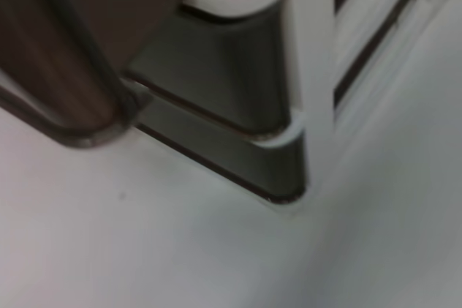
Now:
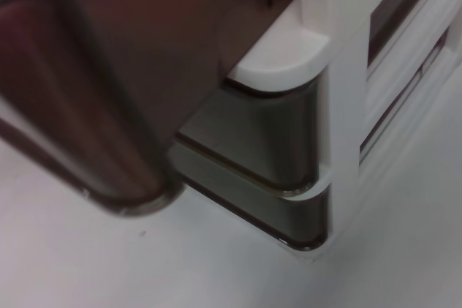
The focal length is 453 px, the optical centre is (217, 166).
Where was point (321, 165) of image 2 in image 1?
[292, 108]
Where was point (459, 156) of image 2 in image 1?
[436, 105]
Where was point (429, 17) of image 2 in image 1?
out of view
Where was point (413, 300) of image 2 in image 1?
[392, 248]
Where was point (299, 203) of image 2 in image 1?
[272, 150]
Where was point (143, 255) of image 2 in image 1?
[122, 218]
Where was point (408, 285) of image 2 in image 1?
[387, 234]
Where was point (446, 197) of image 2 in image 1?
[423, 147]
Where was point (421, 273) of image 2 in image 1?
[399, 222]
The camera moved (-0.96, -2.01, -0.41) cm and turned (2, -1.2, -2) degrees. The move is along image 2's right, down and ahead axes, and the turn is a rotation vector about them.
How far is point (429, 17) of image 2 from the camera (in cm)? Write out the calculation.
Same point in image 1: out of view, so can't triangulate
Depth ~ 26.8 cm
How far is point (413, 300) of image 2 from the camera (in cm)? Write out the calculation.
Same point in image 1: (392, 248)
Lens distortion: small
Without the rotation = (392, 248) rotated by (-2, 1.2, 2) degrees = (401, 272)
Disparity in y = 272 - 300 = -28 px
Pixels from centre = 272 - 166 = 106 px
Depth = (focal length * move down - pixels from centre * move ahead) / disparity = (453 * (-2.01) - 106 * (-0.41)) / (-28) = (-910.53 - (-43.46)) / (-28) = -867.07 / (-28) = 31.0 cm
